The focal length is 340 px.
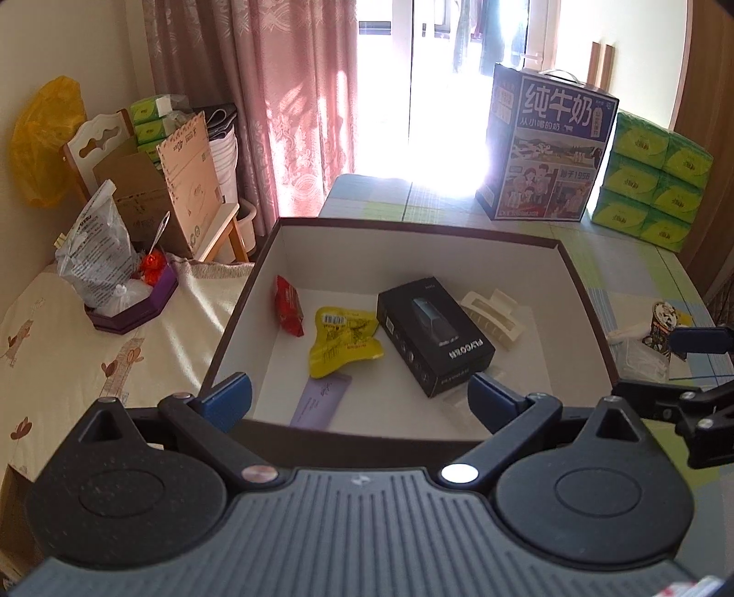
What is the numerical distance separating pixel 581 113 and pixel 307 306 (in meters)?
0.550

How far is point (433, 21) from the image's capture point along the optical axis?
1.203 metres

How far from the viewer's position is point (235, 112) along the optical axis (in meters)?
1.279

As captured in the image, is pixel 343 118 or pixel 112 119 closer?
pixel 112 119

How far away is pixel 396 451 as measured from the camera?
219mm

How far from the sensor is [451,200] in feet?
2.095

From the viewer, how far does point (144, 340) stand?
74.0 centimetres

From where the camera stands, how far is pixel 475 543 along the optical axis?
41mm

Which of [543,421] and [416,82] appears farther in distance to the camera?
[416,82]

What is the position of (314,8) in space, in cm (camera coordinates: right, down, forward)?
(-18.3, -112.8, 100.9)

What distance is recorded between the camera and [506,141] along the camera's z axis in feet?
1.596

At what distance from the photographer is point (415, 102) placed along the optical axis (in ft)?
4.754

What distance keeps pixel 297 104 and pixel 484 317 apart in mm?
1373

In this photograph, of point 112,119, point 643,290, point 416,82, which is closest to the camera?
point 643,290

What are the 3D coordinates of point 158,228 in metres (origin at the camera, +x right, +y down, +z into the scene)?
(-0.628, -0.198, 0.920)

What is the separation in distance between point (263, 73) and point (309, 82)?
8.32 inches

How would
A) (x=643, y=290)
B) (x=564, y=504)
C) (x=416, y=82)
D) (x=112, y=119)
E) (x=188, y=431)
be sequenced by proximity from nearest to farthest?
1. (x=564, y=504)
2. (x=188, y=431)
3. (x=643, y=290)
4. (x=112, y=119)
5. (x=416, y=82)

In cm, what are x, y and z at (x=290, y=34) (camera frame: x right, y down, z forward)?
(-29.5, -108.3, 112.4)

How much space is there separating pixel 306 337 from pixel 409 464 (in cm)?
21.6

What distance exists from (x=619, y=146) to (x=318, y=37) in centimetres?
119.1

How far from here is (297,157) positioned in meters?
1.539

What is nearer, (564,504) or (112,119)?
(564,504)

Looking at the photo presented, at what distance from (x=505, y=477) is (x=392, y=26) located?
5.484 ft
